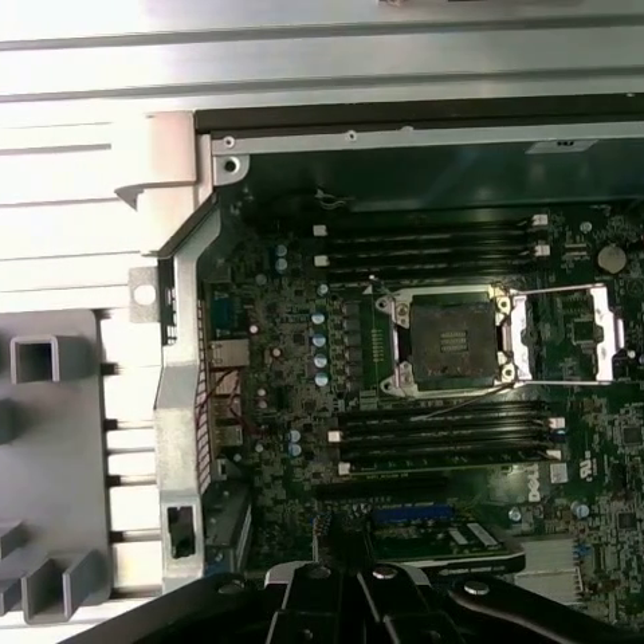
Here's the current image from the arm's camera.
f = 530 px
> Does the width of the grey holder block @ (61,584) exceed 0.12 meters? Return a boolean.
False
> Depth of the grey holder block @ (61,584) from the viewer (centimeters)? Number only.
35.1
